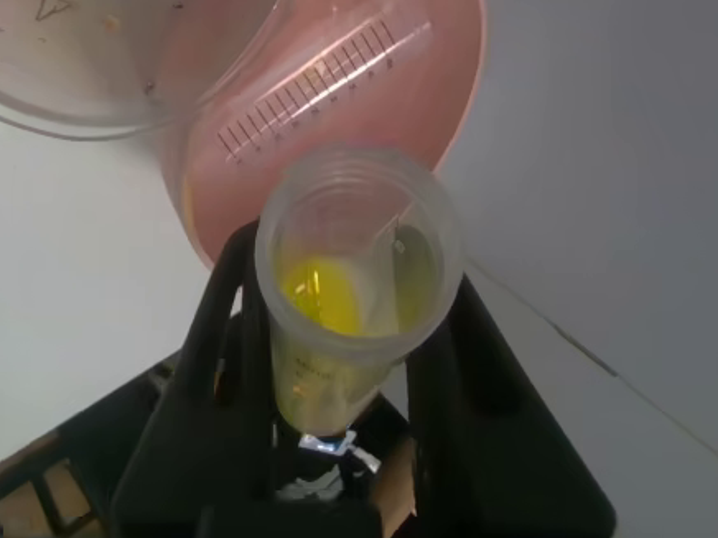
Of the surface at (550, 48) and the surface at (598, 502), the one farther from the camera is the surface at (550, 48).
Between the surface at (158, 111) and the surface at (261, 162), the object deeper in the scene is the surface at (261, 162).
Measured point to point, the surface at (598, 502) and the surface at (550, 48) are 26.4 centimeters apart.
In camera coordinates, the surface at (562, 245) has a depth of 34.8 centimeters.
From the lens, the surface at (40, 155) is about 19.9 centimeters away.
